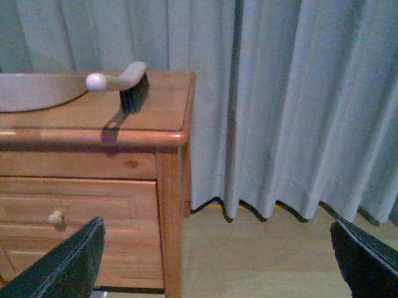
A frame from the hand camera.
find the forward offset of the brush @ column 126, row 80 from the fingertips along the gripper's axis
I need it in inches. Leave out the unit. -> 14.5
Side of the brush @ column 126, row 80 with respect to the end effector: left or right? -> left
